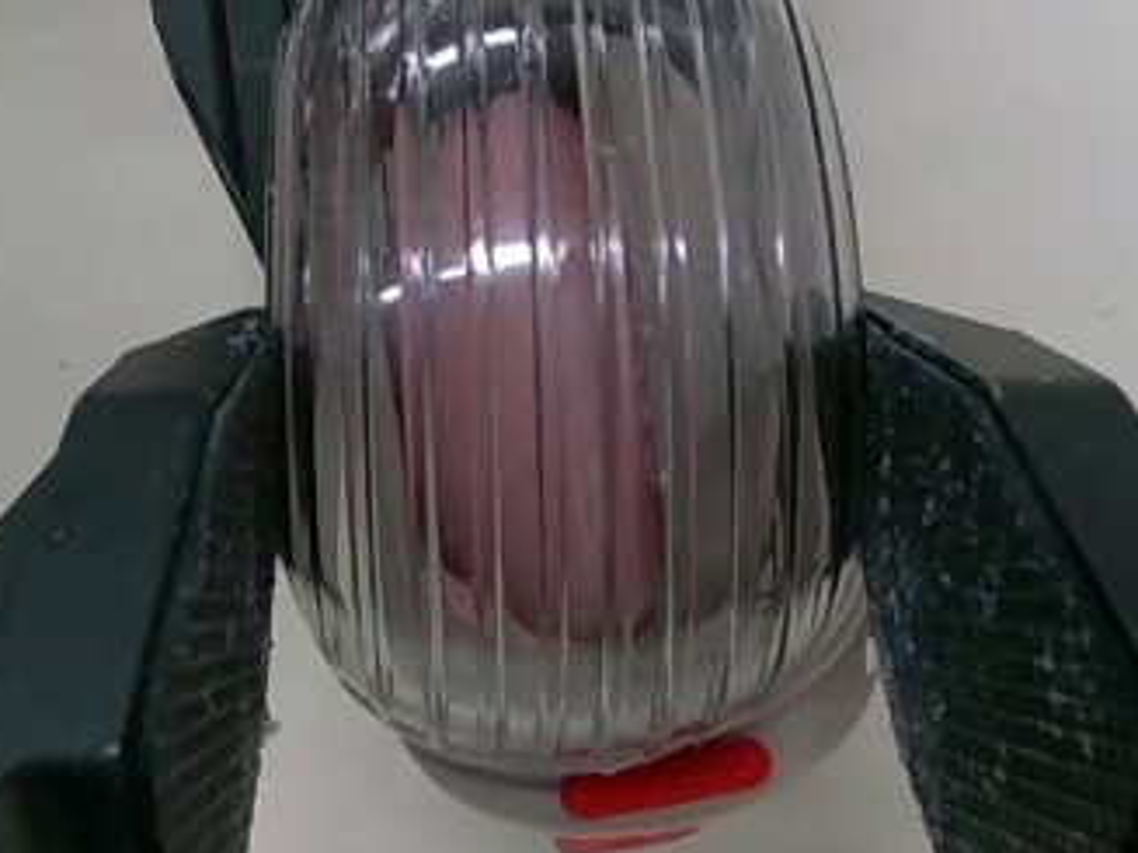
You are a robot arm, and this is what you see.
Does the width of the pink soap bar exceed 4 cm?

No.

How long would the pink soap bar be if I held it up to a ruler, in centimetres?

3.6 cm.

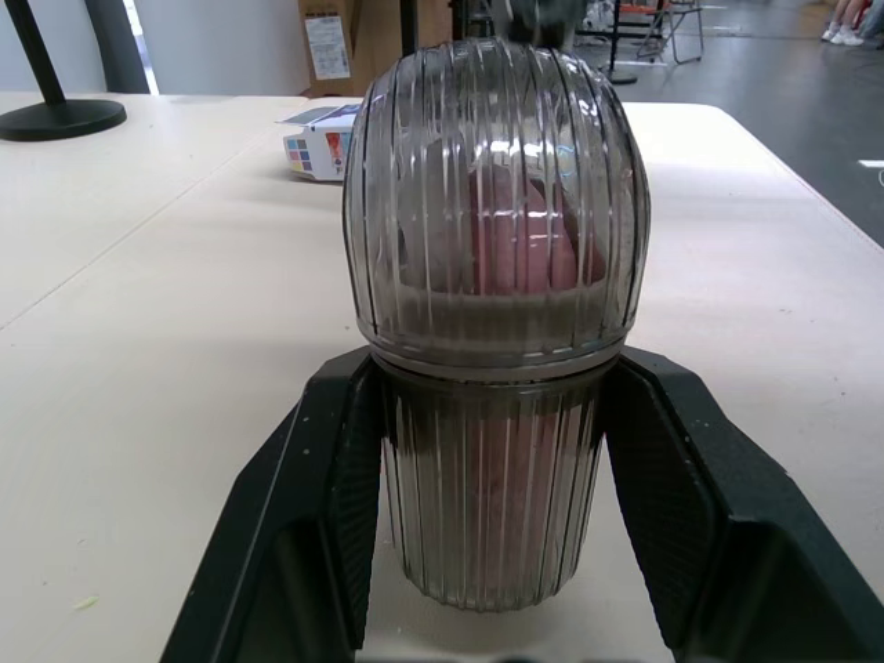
Does the width of the domed lid exceed 8 cm?

No.

